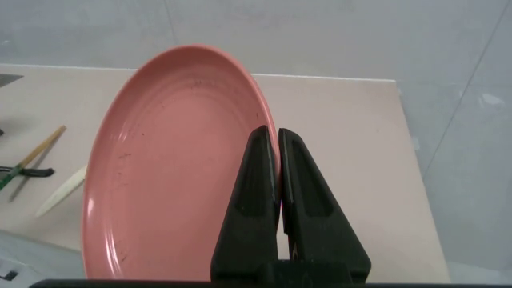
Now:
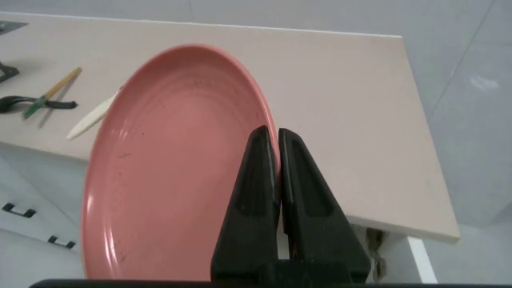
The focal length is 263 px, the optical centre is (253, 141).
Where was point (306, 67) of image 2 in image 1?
[295, 119]
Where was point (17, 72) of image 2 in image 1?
[2, 132]
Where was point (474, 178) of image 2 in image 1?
[488, 217]
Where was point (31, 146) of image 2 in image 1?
out of view
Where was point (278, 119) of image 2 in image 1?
hidden
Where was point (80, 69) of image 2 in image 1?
[63, 127]
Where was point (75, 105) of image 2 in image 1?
[52, 172]
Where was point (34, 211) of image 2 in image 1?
[16, 273]
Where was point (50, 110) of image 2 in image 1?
[25, 180]
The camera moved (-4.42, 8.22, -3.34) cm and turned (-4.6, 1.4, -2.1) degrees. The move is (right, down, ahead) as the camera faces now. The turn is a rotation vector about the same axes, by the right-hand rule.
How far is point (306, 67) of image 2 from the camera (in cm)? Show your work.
In image 1: (295, 119)
Lens distortion: small
With the camera's turn undone = (295, 119) rotated by (4.6, -1.4, 2.1) degrees = (290, 99)
Shift in y = 99 - 67 = 32 px
Pixels from centre = 99 - 141 = -42 px
Depth = (focal length × move down - pixels from centre × move ahead) / shift = (263 × 8.22 - (-42) × (-3.34)) / 32 = (2161.86 - 140.28) / 32 = 2021.58 / 32 = 63.2 cm
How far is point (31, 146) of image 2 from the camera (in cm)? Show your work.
In image 1: out of view, so can't triangulate
Estimated depth ≈ 45.7 cm
